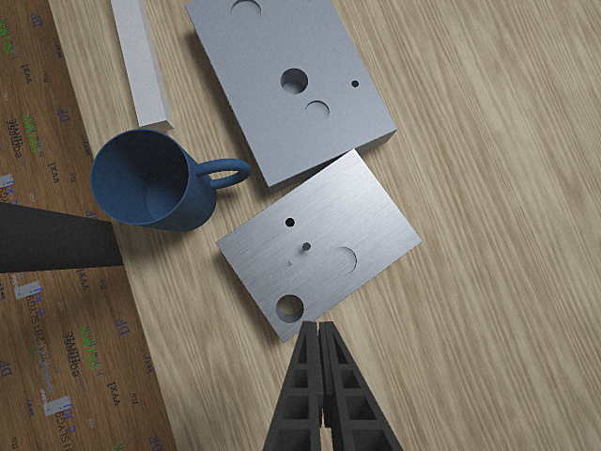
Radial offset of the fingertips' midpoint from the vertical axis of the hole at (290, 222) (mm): 67
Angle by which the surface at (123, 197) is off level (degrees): 89
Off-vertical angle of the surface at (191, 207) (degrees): 1
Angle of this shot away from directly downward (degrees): 6
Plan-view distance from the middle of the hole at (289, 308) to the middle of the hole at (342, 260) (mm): 63
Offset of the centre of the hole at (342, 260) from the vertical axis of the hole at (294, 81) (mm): 180
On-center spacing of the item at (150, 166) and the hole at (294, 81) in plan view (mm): 160
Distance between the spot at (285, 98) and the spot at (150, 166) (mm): 147
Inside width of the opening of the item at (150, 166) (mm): 72
